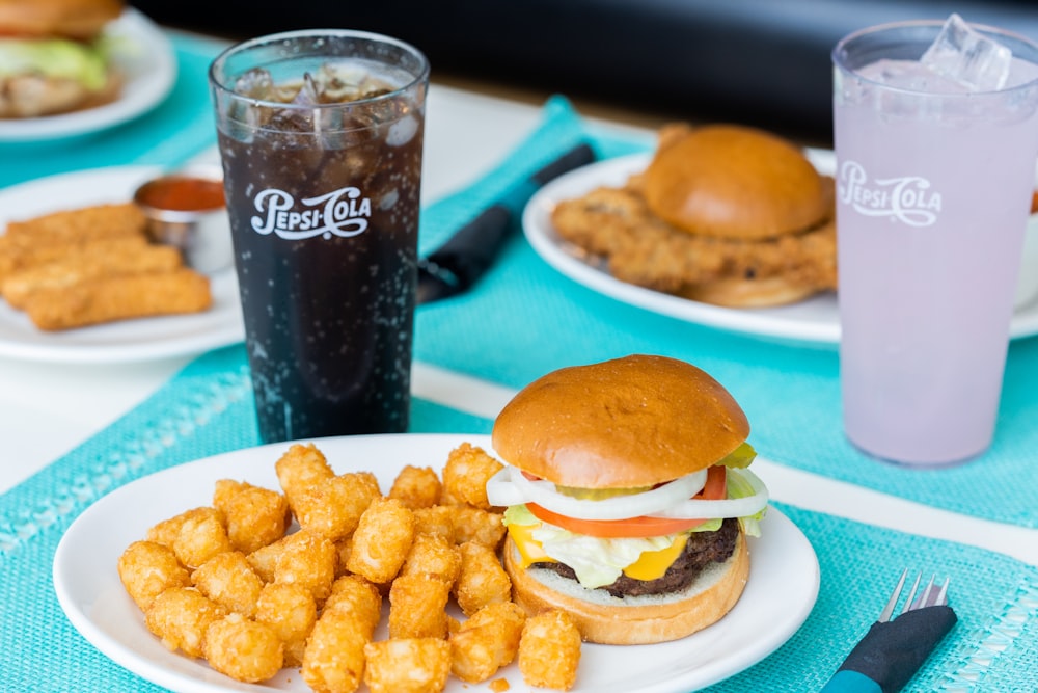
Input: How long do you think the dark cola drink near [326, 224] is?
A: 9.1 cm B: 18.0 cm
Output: B
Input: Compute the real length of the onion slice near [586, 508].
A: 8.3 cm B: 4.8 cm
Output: A
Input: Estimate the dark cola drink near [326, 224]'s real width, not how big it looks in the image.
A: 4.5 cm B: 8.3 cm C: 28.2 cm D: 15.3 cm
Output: B
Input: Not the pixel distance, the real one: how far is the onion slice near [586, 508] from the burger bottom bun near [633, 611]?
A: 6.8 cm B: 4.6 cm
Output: B
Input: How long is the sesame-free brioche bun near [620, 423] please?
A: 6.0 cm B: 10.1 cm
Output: B
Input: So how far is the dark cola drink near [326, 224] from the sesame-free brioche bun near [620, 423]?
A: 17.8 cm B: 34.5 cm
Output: A
